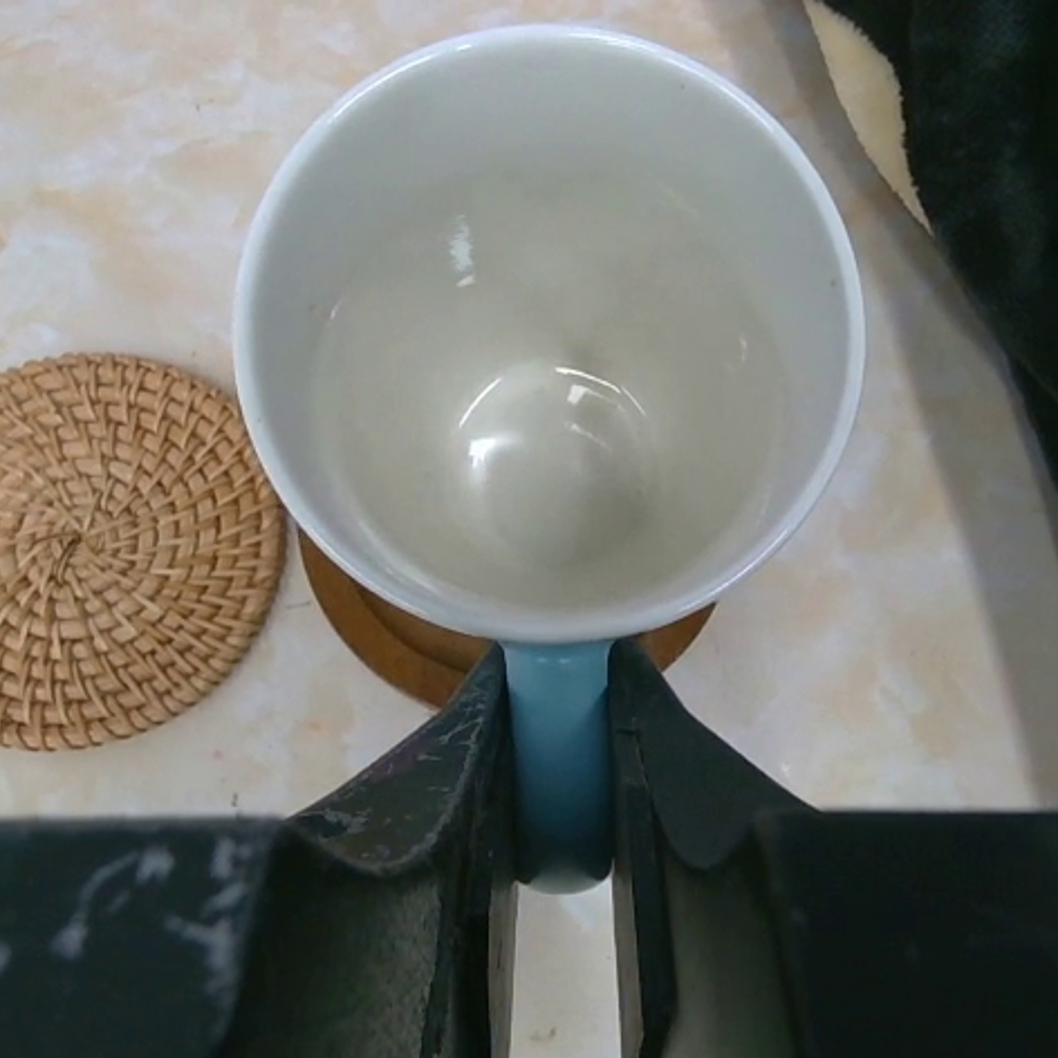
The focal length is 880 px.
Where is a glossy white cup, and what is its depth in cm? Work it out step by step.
Position in the image: (572, 99)
Edge pixels: (341, 569), (848, 242)
Size in the image = sqrt((848 - 341)**2 + (569 - 242)**2) = 603 px
True size ~ 7.8 cm
Distance = focal length * true size / size in the image = 880 * 7.8 / 603 = 11.4 cm
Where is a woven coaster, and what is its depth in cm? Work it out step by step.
Position in the image: (84, 521)
Edge pixels: (80, 355), (80, 745)
Size in the image = 745 - 355 = 390 px
True size ~ 9.8 cm
Distance = focal length * true size / size in the image = 880 * 9.8 / 390 = 22.1 cm
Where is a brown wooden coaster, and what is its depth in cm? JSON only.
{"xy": [422, 660], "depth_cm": 20.7}
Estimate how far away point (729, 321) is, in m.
0.14
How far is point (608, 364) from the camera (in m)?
0.16
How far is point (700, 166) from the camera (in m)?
0.13
